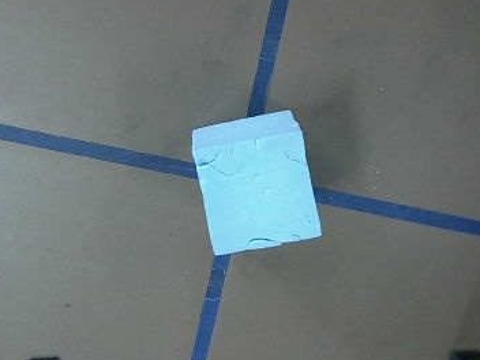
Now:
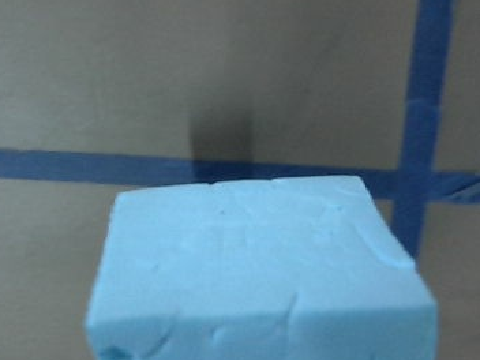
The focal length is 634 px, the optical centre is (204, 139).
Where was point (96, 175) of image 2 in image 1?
[91, 153]
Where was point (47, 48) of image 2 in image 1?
[79, 89]
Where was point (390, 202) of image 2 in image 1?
hidden
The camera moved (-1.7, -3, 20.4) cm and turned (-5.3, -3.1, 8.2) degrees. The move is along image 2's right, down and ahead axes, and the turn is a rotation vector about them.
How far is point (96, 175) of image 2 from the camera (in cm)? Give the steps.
Same point in image 1: (91, 153)
Lens distortion: small
Without the rotation = (91, 153) rotated by (5.3, 3.1, -8.2) degrees = (125, 108)
Parallax in y = 108 − 175 = -67 px
Pixels from centre = 108 − 139 = -31 px
Depth = (focal length × move down − pixels from centre × move ahead) / parallax = (634 × (-3) − (-31) × 20.4) / (-67) = (-1902 − (-632.4)) / (-67) = -1269.6 / (-67) = 18.9 cm
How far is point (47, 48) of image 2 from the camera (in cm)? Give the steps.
Same point in image 1: (79, 89)
Lens distortion: small
Without the rotation = (79, 89) rotated by (5.3, 3.1, -8.2) degrees = (103, 46)
Parallax in x = 103 − 47 = 56 px
Pixels from centre = 103 − 204 = -101 px
Depth = (focal length × move right − pixels from centre × move ahead) / parallax = (634 × (-1.7) − (-101) × 20.4) / 56 = (-1077.8 − (-2060.4)) / 56 = 982.6 / 56 = 17.5 cm
